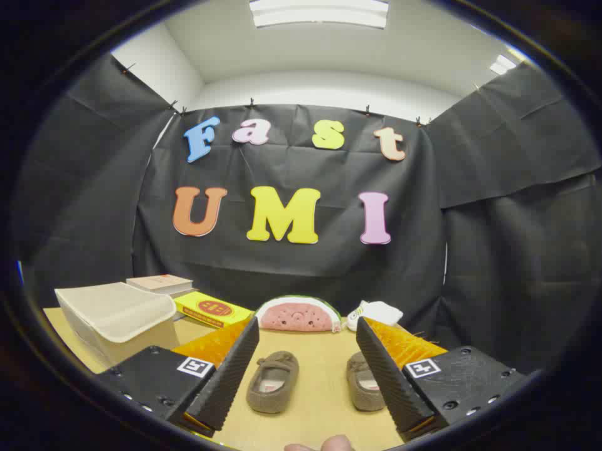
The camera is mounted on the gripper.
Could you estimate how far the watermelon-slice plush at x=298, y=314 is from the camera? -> approx. 61cm
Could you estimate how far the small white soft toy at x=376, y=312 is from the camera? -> approx. 59cm
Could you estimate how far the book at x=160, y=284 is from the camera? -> approx. 64cm
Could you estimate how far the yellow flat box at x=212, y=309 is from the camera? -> approx. 62cm
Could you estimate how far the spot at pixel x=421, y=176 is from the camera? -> approx. 98cm
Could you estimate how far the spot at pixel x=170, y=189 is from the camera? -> approx. 103cm
